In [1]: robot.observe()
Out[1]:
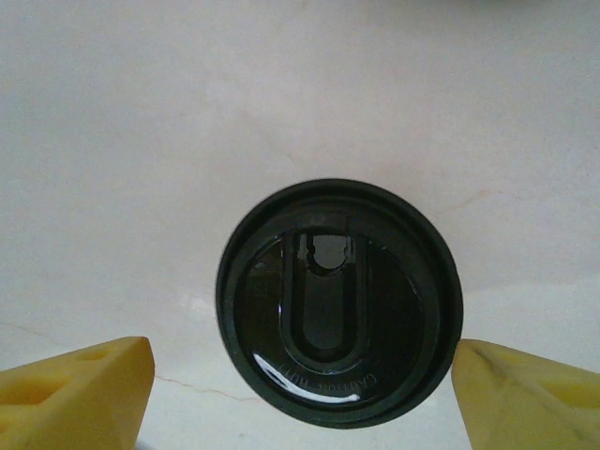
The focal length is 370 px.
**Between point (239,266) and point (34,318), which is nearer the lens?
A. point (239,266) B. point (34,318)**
A

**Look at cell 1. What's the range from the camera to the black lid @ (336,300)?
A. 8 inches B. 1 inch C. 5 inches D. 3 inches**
C

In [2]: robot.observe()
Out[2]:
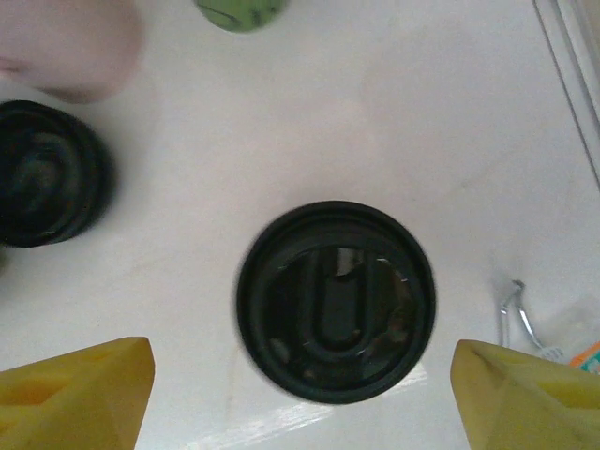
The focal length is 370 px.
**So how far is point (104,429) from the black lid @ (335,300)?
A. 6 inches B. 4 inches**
B

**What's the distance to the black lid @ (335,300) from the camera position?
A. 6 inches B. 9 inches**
A

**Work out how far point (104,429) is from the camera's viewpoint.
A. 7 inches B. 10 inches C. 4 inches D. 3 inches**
D

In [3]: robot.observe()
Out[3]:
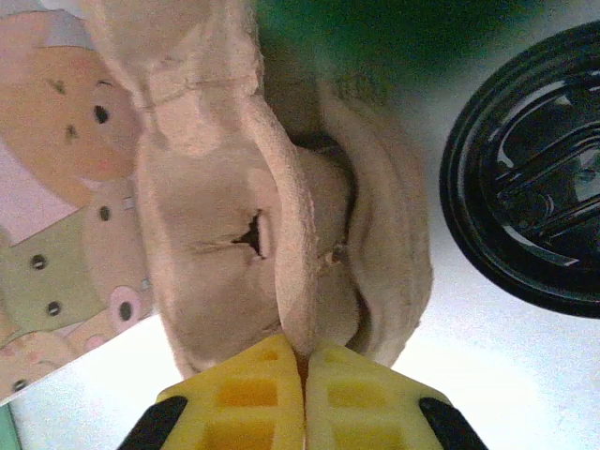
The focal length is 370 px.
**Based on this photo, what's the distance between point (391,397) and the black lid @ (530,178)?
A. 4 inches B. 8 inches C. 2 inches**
A

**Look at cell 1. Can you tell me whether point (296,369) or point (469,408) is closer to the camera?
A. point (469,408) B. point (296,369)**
A

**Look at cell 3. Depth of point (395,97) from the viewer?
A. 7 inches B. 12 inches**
A

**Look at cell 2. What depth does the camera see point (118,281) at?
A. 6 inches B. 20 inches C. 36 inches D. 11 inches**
D

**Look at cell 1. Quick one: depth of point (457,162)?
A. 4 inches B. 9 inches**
B

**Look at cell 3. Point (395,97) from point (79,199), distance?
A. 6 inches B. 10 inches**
A

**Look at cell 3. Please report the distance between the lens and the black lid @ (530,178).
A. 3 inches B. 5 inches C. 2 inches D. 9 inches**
B

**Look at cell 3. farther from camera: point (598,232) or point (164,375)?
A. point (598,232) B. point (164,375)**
B

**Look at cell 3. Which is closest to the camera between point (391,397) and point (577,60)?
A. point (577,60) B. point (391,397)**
B

